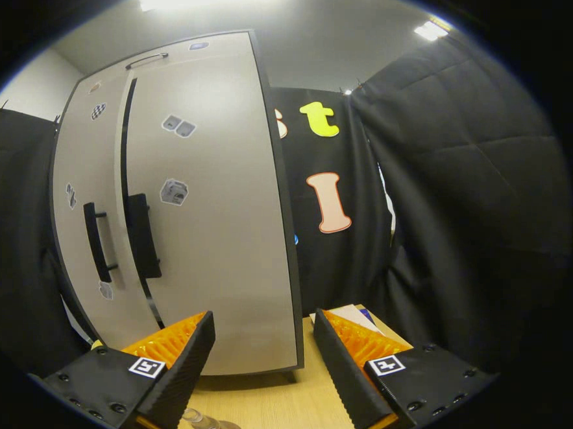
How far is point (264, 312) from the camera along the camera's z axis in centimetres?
31.5

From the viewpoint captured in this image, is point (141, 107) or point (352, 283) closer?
point (141, 107)

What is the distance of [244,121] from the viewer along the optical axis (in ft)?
0.98

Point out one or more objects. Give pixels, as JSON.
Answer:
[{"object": "bottle", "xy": [209, 426]}]

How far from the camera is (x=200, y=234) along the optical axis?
0.28 meters

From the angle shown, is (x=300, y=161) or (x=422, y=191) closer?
(x=422, y=191)

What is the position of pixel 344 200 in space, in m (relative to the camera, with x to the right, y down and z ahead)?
(0.286, -0.079, 0.988)

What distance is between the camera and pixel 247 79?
298 mm

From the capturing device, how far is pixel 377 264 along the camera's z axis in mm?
1009

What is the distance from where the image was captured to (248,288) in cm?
30.7

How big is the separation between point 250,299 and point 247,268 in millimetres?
62

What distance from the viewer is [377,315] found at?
0.99 metres

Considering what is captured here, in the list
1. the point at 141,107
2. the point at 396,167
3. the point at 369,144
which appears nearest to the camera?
the point at 141,107

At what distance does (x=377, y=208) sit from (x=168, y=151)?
1013mm

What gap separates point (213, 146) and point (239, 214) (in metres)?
0.13

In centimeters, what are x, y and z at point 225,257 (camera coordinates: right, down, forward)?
(-9.2, 7.4, 29.6)

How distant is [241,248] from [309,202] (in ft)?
2.16

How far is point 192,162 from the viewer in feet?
0.92
